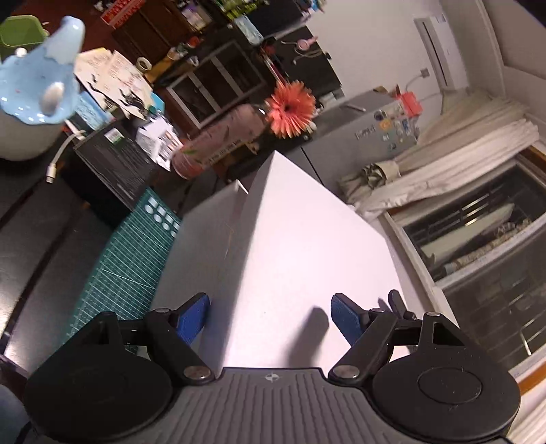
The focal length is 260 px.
Q1. How far would I have to move to get from pixel x=155, y=68 to pixel x=397, y=199 in a straight line? (Unit: metres) Tell me briefly.
A1. Just about 1.87 metres.

Q2. Find the distance between pixel x=397, y=199 and the camera. (Unit: metres) Tell me briefly.
A2. 1.51 metres, roughly.

Q3. Need depth of pixel x=155, y=68 from the camera. (Unit: metres) Tell me briefly.
A3. Maybe 1.31 metres.

Q4. Depth to pixel x=151, y=245, please. (Unit: metres) Tell me briefly.
A4. 0.31 metres from the camera.

Q5. Who is nearer to the camera, pixel x=442, y=174 or pixel x=149, y=203? Answer in a sentence.
A5. Pixel x=149, y=203 is closest.

Q6. Please determine how far apart pixel x=386, y=216 and pixel x=151, y=245 are. (Unit: metres) Tell me briefly.
A6. Roughly 1.56 metres.

Q7. If I'm looking through this camera, how far away is pixel x=258, y=61? (Unit: metres) Tell me briefly.
A7. Close to 1.30 metres.

